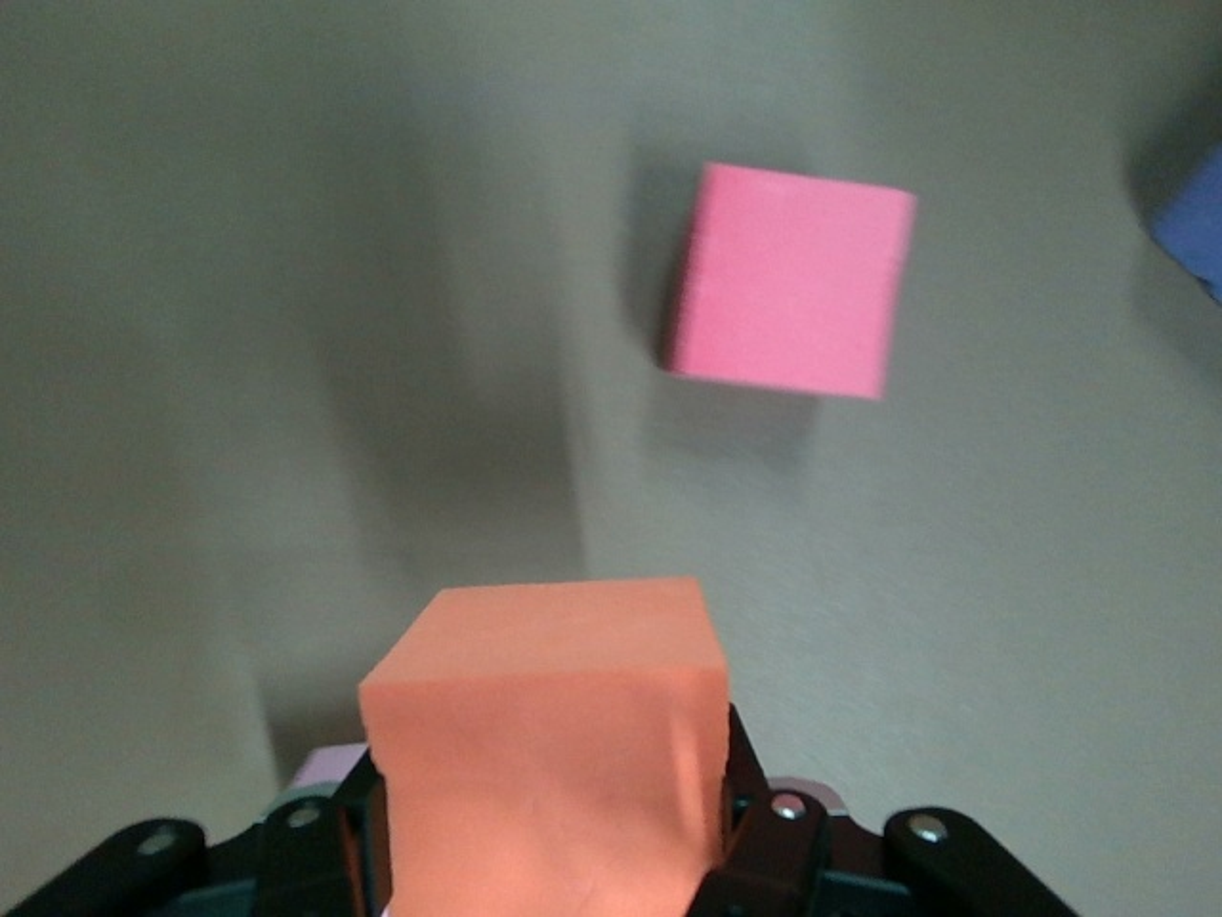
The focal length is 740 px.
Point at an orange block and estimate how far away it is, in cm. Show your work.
Location: (548, 740)
Edges: (371, 747), (726, 747)
Apparent size = 726 - 371 = 355 px
Physical size: about 6.0 cm
Depth = focal length * physical size / apparent size = 740 * 6.0 / 355 = 12.5 cm
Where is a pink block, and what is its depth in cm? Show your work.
Location: (795, 258)
Edges: (772, 387), (809, 176)
Apparent size = sqrt((809 - 772)^2 + (387 - 176)^2) = 214 px
Physical size: about 6.0 cm
Depth = focal length * physical size / apparent size = 740 * 6.0 / 214 = 20.7 cm
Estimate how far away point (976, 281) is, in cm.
27.4
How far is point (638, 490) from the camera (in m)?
0.28
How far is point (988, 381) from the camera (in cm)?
27.7
